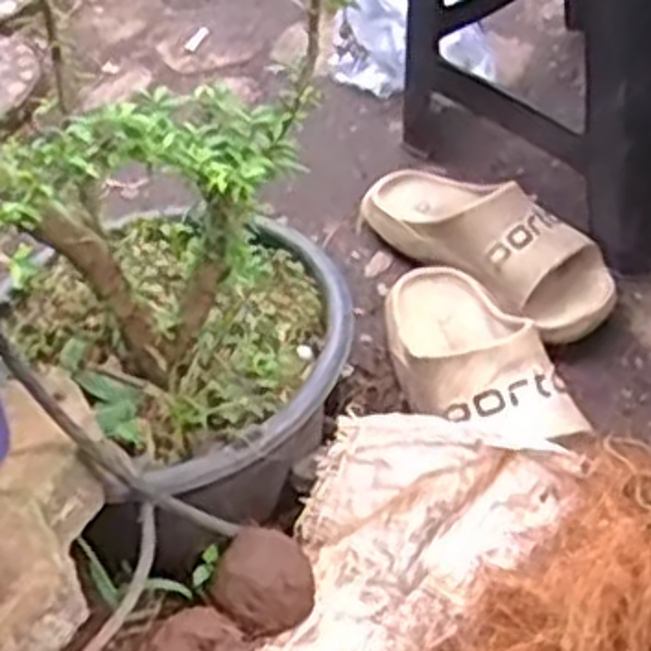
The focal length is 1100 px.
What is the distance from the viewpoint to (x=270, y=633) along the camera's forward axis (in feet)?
2.444

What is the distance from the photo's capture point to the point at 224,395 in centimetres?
82.8

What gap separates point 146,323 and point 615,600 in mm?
393

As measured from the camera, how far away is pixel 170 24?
5.002 feet

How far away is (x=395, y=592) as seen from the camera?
30.41 inches

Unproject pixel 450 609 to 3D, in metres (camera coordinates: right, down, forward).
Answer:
(0.082, 0.182, 0.716)

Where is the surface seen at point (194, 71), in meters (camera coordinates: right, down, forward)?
(-0.166, -0.328, 1.432)

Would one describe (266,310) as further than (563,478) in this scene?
Yes

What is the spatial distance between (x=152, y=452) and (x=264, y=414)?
8.2cm

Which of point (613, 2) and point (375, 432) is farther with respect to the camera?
point (613, 2)

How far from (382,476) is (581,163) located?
1.260 feet

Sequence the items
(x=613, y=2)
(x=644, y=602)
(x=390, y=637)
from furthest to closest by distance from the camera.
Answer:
1. (x=613, y=2)
2. (x=390, y=637)
3. (x=644, y=602)

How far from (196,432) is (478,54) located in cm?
63.1

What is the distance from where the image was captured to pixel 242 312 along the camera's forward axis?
0.883 metres

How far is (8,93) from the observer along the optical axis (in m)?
1.377

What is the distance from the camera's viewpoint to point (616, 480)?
746mm

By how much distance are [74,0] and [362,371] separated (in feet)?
2.929

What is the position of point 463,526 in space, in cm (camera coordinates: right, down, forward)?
(9.6, 13.8, 76.2)

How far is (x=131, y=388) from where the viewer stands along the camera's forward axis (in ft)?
2.711

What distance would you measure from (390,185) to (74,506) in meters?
0.510

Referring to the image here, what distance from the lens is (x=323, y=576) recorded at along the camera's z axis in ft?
2.609

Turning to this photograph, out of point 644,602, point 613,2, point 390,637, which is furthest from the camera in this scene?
point 613,2
